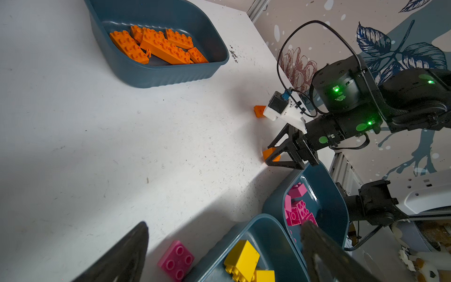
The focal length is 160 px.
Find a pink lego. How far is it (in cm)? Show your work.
Pixel: (176, 261)
Edges: (165, 252), (188, 269)
Apparent size = sqrt((188 - 165)**2 + (269 - 252)**2) = 29 px
Actual size ~ 3.5 cm
Depth = focal length * actual size / apparent size = 160 * 3.5 / 29 = 19.3 cm
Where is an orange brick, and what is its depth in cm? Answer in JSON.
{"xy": [179, 39], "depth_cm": 36.6}
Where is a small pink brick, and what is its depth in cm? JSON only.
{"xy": [289, 206], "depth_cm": 33.1}
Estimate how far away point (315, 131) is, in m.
0.306
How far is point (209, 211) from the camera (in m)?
0.265
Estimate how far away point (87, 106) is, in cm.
22.4
